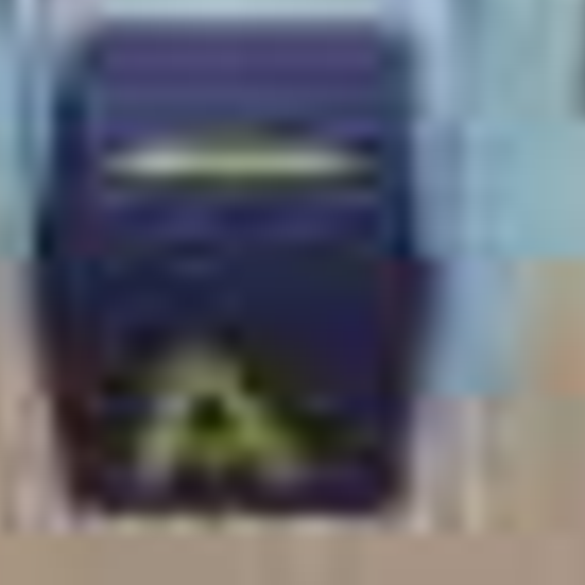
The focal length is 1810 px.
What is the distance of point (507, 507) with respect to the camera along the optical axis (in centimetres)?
30.0

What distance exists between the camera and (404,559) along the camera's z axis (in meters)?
0.289

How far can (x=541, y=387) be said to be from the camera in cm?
32.0

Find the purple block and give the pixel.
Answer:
(249, 301)

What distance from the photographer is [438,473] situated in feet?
0.992

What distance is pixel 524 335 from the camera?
32.8 cm

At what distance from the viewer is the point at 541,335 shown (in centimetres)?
32.9

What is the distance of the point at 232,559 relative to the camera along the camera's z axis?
282 mm

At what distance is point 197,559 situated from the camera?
0.920 ft
